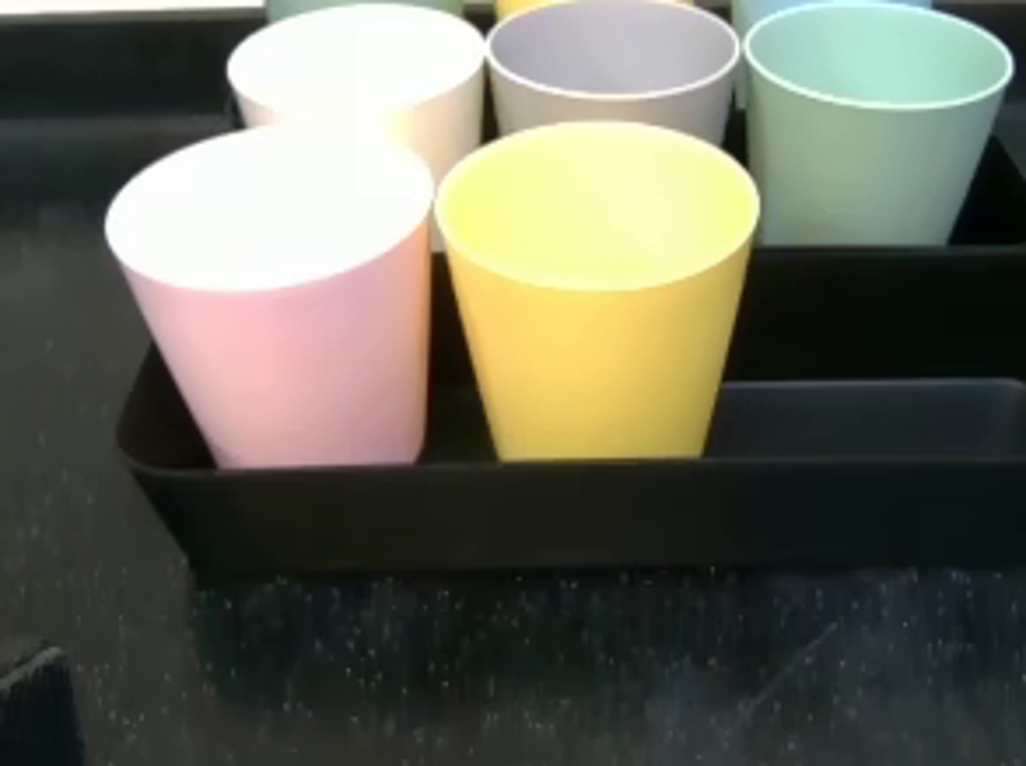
Operator: How far is the pink cup from where the picture was taken?
A: 24.1 cm
B: 5.1 cm
C: 2.4 cm
D: 11.1 cm
Robot: A
Operator: how wide the pink cup is?
A: 6.6 cm
B: 14.2 cm
Robot: A
